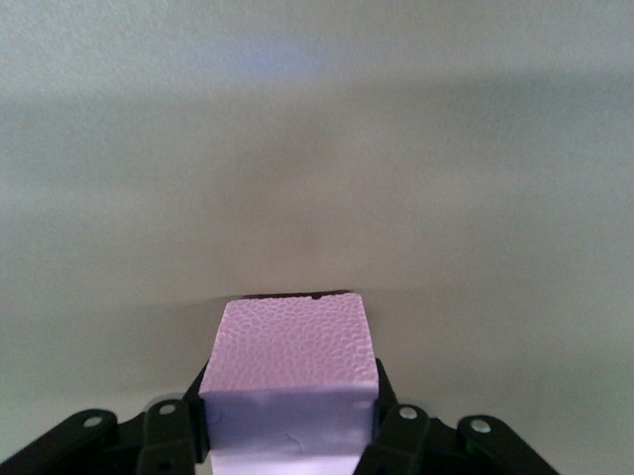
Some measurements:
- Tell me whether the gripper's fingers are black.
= Yes, the gripper's fingers are black.
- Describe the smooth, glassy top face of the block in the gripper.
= The top face of the block isn't smooth and glassy; it has a bumpy, pebbled texture.
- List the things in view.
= Pinkish-purple block, black gripper fingers, plain grey surface
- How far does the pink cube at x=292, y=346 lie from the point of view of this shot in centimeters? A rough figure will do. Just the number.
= 13
